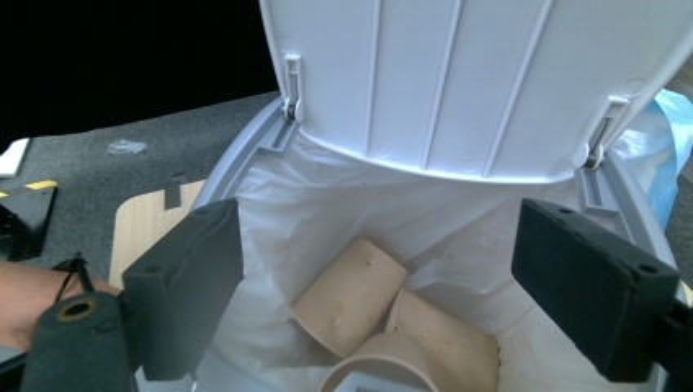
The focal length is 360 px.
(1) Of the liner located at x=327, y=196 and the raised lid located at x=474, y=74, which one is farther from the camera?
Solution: The liner
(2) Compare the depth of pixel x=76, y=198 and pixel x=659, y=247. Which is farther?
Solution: Pixel x=76, y=198
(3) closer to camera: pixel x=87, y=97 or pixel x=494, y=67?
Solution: Pixel x=494, y=67
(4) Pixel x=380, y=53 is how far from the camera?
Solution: 162 mm
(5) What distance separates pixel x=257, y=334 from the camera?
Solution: 193 mm
